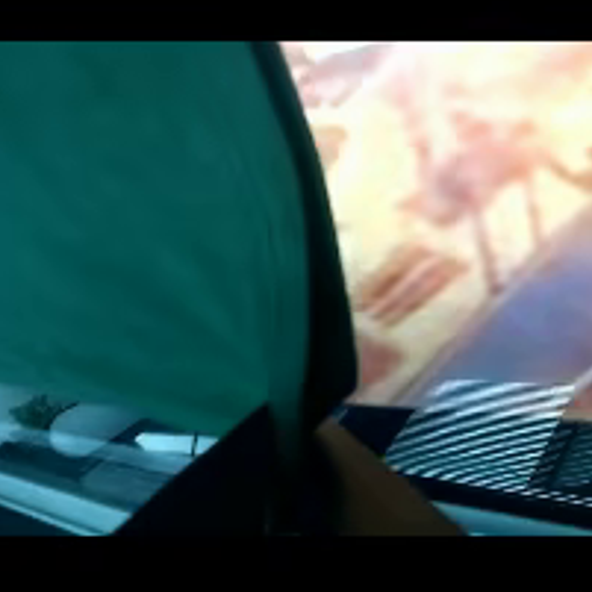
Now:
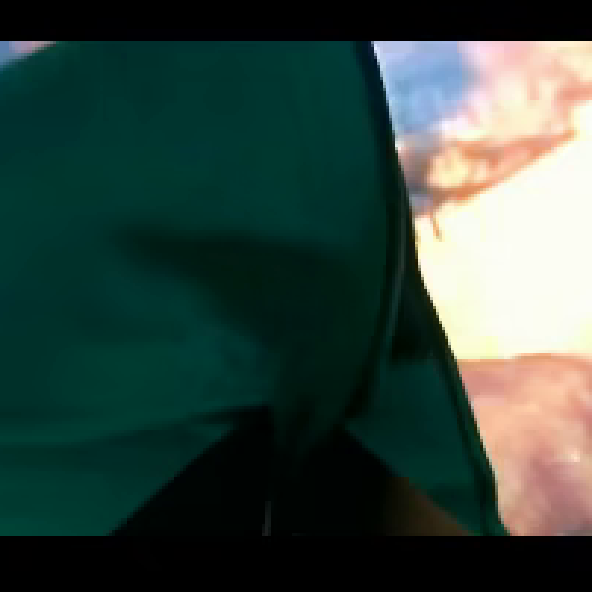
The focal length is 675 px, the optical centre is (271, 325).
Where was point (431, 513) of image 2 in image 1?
on the gripper
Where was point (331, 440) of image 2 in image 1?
on the gripper
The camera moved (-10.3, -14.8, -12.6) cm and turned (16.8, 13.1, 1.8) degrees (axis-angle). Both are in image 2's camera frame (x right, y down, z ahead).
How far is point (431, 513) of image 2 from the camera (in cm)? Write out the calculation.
Same point in image 1: it moves with the camera, so can't triangulate
Estimated depth ~ 10.6 cm
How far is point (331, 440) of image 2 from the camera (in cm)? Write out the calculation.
Same point in image 1: it moves with the camera, so can't triangulate
Estimated depth ~ 13.7 cm
